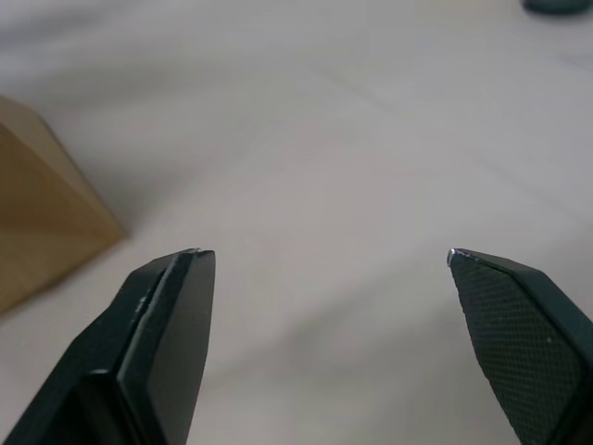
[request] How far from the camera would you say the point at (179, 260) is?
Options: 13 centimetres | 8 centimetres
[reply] 8 centimetres
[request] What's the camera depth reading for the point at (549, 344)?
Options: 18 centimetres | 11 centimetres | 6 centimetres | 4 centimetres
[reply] 6 centimetres
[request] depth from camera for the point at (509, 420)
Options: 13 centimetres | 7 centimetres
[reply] 7 centimetres
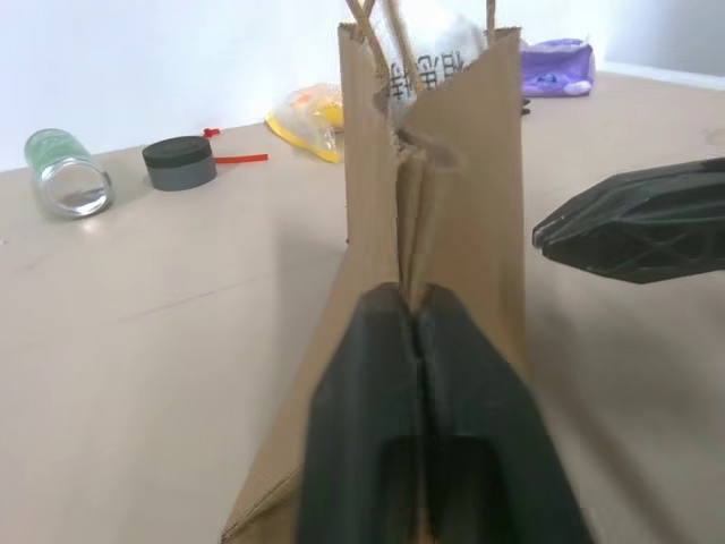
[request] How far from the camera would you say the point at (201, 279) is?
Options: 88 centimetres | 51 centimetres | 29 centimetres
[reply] 29 centimetres
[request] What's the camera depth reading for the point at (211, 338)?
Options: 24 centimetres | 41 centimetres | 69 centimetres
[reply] 24 centimetres
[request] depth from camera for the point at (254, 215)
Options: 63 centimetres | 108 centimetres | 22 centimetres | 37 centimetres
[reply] 37 centimetres
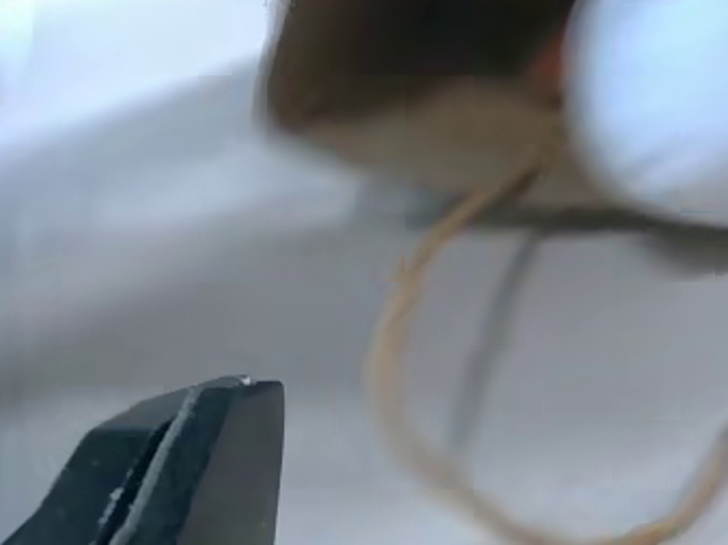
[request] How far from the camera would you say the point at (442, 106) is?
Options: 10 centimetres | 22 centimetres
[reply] 22 centimetres
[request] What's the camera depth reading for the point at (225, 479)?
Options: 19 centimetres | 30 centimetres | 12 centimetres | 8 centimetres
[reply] 8 centimetres
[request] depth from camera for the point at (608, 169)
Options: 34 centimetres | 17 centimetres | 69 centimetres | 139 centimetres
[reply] 17 centimetres
